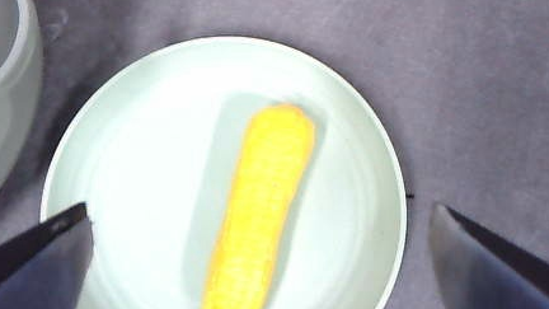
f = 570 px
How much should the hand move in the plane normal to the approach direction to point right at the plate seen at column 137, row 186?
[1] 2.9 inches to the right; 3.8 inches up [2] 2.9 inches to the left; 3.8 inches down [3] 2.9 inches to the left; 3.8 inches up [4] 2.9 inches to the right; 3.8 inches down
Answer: [2] 2.9 inches to the left; 3.8 inches down
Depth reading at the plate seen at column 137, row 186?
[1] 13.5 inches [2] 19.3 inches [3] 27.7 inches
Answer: [1] 13.5 inches
